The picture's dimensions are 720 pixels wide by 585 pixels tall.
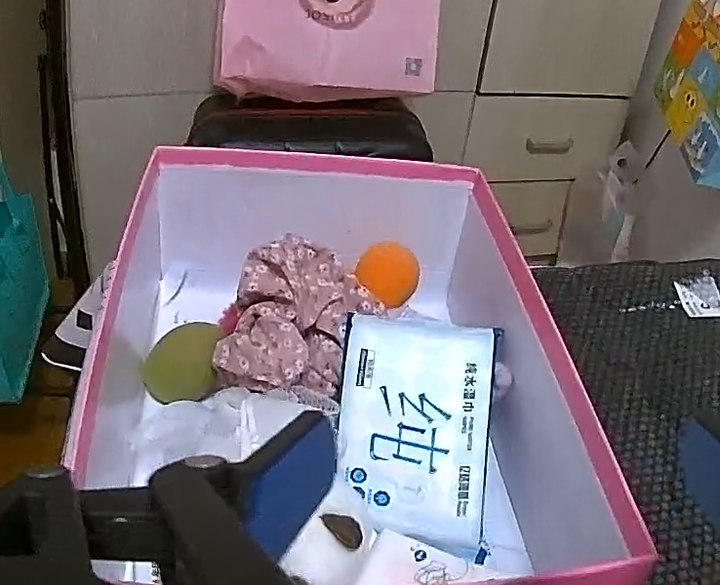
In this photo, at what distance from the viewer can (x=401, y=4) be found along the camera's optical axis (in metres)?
0.995

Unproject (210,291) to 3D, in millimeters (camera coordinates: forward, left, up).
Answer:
(481, 100, 0)

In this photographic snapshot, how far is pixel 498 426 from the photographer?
0.398m

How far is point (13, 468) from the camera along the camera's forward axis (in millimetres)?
1133

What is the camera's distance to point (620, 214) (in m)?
1.313

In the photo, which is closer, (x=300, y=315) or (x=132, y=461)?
(x=132, y=461)

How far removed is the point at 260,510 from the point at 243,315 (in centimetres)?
27.2

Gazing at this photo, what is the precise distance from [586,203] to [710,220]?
0.300 metres

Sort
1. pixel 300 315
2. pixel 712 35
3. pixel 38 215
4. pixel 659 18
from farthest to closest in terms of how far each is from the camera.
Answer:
pixel 38 215
pixel 659 18
pixel 712 35
pixel 300 315

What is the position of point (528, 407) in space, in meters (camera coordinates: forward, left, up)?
(0.354, -0.082, -0.057)

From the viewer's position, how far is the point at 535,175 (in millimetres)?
1396

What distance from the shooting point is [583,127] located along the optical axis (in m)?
1.352

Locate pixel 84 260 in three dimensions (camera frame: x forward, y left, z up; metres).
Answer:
(1.279, 0.511, 0.052)

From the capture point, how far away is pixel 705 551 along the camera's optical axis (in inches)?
13.91

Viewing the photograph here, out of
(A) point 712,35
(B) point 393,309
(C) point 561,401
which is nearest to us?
(C) point 561,401

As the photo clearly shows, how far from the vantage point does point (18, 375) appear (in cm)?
101.5

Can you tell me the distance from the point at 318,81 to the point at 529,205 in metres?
0.609

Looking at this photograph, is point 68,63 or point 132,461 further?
point 68,63

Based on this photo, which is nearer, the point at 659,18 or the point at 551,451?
the point at 551,451

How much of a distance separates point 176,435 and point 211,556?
264mm

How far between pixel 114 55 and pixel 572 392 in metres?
0.983

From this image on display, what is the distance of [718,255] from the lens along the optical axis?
112.6 centimetres

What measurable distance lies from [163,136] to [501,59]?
59.8 cm
